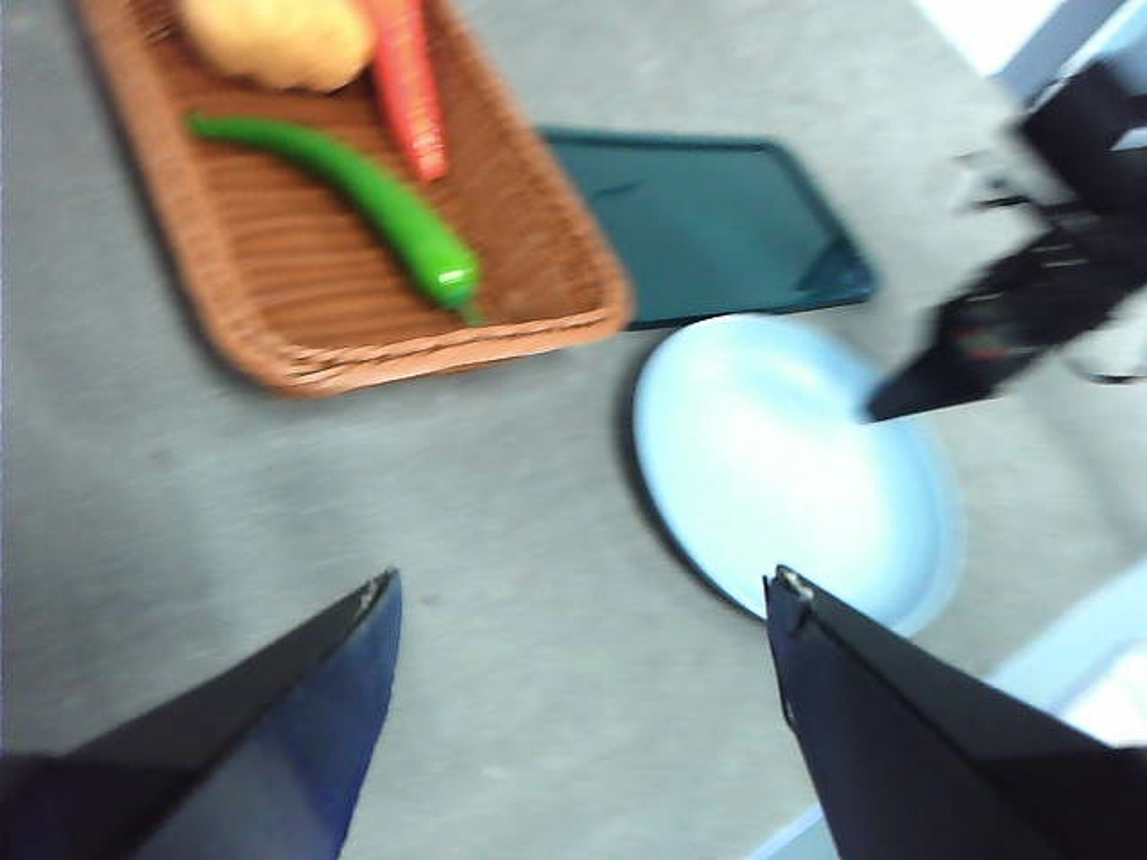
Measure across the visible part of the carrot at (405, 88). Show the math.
Real size: about 3.4 cm
Edge pixels: (376, 94), (436, 82)
Apparent size = sqrt((436 - 376)^2 + (94 - 82)^2) = 61 px
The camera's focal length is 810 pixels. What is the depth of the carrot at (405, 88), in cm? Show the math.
Depth = focal length * real size / apparent size = 810 * 3.4 / 61 = 45.1 cm
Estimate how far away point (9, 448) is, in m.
0.306
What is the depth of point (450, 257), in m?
0.392
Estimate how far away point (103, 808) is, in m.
0.062
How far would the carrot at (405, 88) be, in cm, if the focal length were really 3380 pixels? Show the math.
Depth = focal length * real size / apparent size = 3380 * 3.4 / 61 = 188.4 cm
